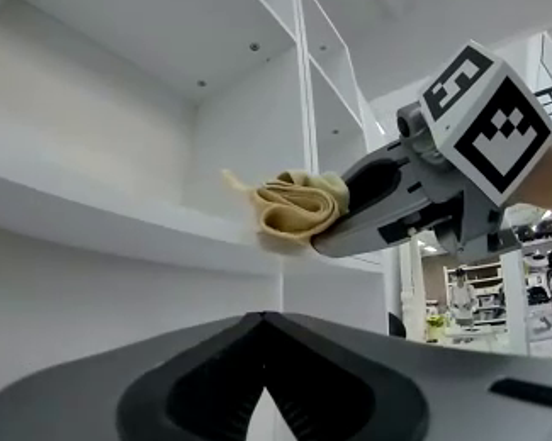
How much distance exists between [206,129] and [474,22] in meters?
5.298

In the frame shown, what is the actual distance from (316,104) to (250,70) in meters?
0.154

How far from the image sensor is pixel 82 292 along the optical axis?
0.283m

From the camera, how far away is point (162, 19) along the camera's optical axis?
10.81 inches

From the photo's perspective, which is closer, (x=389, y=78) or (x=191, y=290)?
(x=191, y=290)

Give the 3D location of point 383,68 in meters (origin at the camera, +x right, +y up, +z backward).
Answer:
(1.947, 2.625, -3.872)

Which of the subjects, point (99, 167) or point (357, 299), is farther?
point (357, 299)

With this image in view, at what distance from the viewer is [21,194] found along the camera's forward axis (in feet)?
0.284

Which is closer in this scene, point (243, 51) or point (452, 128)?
point (452, 128)

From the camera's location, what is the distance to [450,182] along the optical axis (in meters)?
0.143

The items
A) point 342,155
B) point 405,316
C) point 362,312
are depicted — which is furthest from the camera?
point 405,316

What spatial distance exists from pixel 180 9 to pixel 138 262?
37.4 centimetres

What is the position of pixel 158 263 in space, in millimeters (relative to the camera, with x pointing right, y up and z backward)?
(-184, -72, -383)

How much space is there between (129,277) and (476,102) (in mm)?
421

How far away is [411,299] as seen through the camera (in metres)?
1.249

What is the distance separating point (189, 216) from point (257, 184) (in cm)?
18.0

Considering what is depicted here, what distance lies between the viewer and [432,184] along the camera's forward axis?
0.154m

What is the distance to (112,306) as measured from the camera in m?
0.314

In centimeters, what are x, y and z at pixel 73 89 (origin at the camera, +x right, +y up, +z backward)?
(-29.0, 18.1, -27.2)

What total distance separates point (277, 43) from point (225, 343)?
395 mm

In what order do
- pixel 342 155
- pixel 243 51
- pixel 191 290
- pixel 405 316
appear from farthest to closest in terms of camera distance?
pixel 405 316
pixel 342 155
pixel 191 290
pixel 243 51

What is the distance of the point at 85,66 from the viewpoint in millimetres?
284

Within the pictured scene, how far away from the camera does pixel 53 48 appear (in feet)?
0.785
